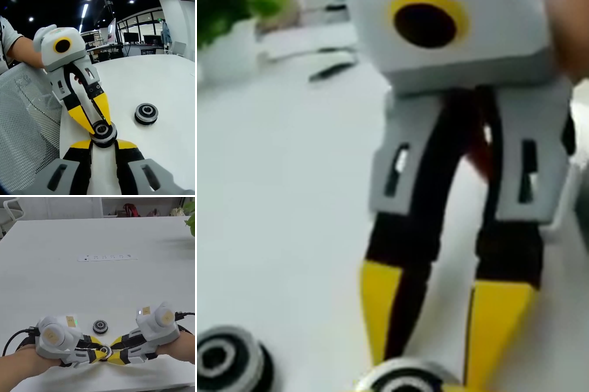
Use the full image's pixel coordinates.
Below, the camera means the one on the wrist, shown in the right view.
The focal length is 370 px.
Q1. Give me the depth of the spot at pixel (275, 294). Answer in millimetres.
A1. 193

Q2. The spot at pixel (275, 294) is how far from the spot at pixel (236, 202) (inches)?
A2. 5

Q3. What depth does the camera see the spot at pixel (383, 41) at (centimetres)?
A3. 13

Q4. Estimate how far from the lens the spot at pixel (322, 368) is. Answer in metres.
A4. 0.15

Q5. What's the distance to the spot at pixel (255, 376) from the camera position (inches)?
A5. 5

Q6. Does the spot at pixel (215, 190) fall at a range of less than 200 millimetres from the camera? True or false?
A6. false

